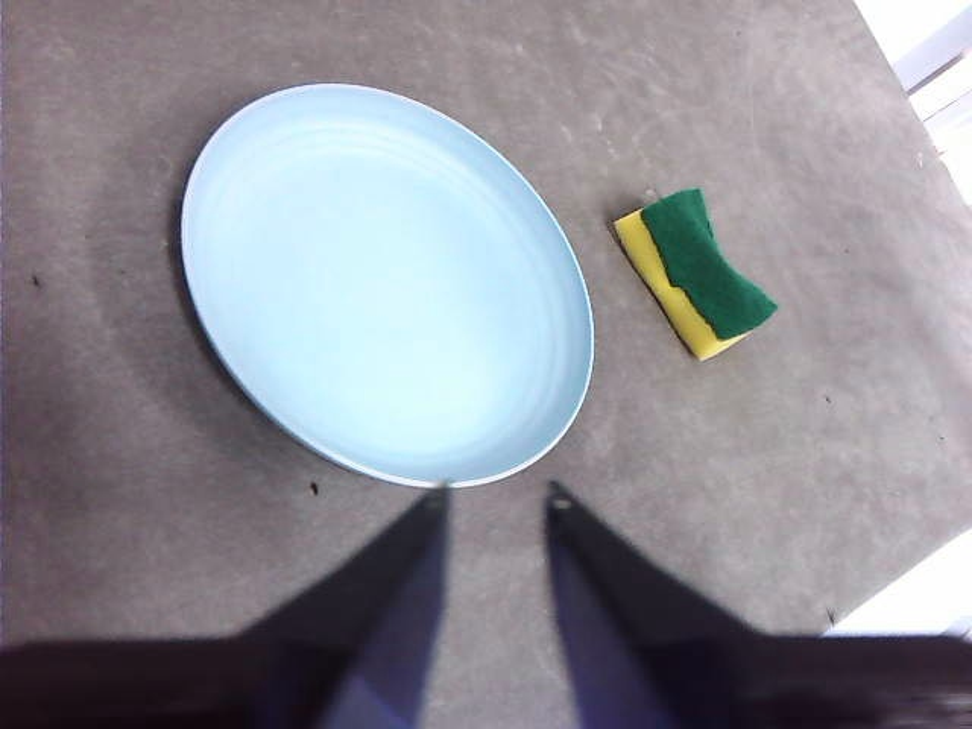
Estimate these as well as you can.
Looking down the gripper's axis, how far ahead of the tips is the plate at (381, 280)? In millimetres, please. About 208 mm.
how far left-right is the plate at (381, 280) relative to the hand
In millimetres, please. 55 mm left.
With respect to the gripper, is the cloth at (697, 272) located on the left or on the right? Right.
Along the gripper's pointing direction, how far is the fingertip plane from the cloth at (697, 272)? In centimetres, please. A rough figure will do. About 31 cm.
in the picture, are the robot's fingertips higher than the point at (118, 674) Yes.
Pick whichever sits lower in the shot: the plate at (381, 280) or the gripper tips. The gripper tips.
